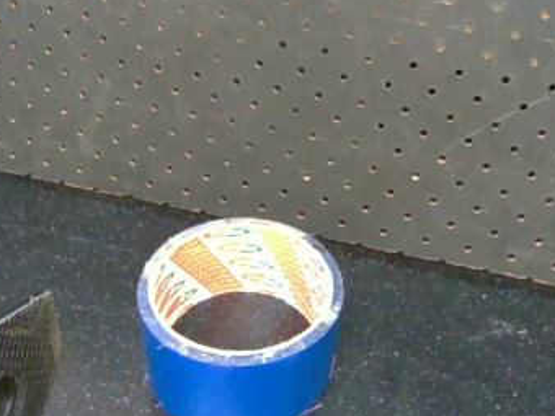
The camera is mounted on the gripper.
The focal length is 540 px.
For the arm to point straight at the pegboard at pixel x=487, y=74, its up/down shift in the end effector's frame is 0.040 m down.
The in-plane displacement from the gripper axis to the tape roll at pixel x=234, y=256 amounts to 0.044 m left and 0.116 m down.
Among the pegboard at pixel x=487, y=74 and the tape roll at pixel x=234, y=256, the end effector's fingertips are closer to the tape roll.
